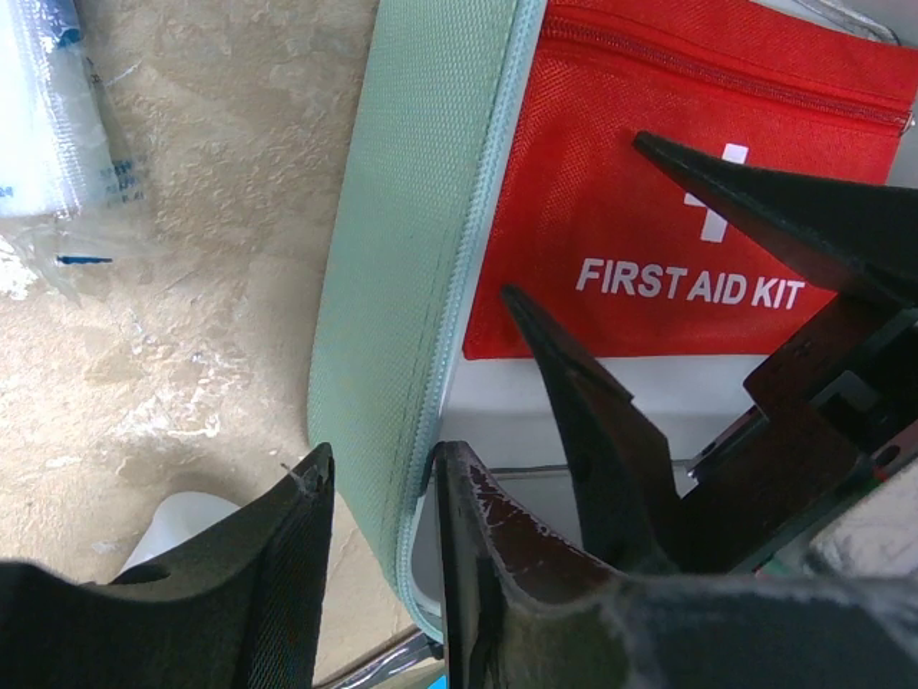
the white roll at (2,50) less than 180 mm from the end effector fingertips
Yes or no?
yes

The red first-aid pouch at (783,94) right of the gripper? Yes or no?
yes

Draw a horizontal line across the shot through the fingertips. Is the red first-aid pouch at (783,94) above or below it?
above

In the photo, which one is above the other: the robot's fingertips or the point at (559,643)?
the robot's fingertips

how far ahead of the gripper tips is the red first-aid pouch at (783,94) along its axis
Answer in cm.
around 14.2 cm

